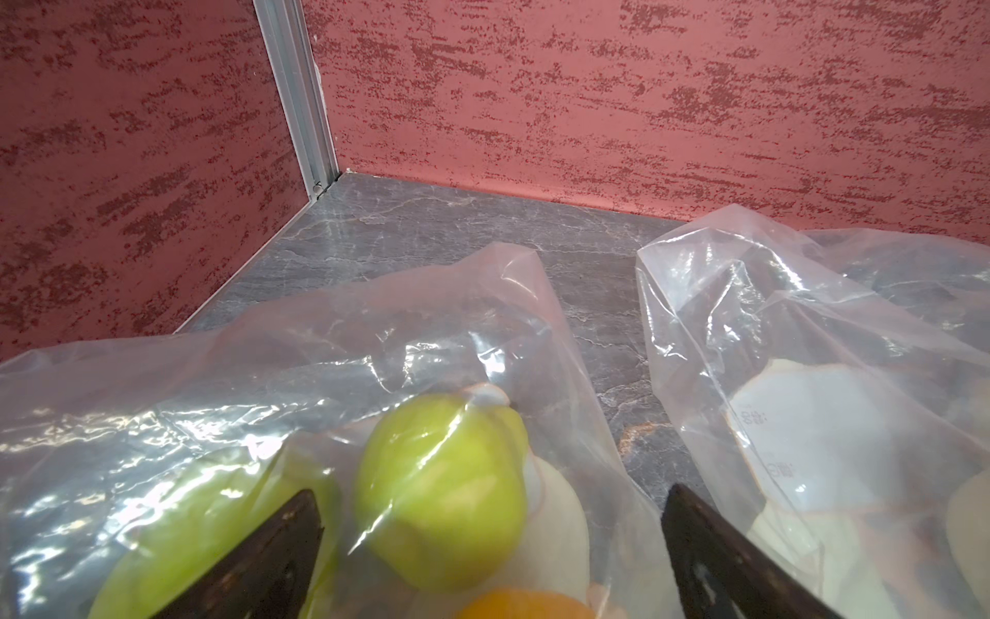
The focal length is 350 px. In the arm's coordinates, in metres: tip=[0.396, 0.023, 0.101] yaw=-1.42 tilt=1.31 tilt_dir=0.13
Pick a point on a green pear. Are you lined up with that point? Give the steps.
Green pear: pixel (439, 494)
Going straight down, the gripper lands at: (481, 559)
Offset right in the image ≈ -0.017 m
Offset up in the image ≈ 0.016 m
Image right, in the arm's axes = (cos(yaw), sin(yaw)) = (cos(-1.42), sin(-1.42)) = (0.150, -0.989)
Image up, in the arm's axes = (-sin(yaw), cos(yaw)) = (0.989, 0.150)
Move = offset right × image right + offset up × image up = -0.017 × (0.150, -0.989) + 0.016 × (0.989, 0.150) = (0.013, 0.019) m
Target = tip + move = (0.396, 0.023) + (0.013, 0.019) = (0.409, 0.042) m
Length of the move = √(0.013² + 0.019²) = 0.023 m
Lined up (within 0.02 m)? 0.023 ≥ 0.02, so no
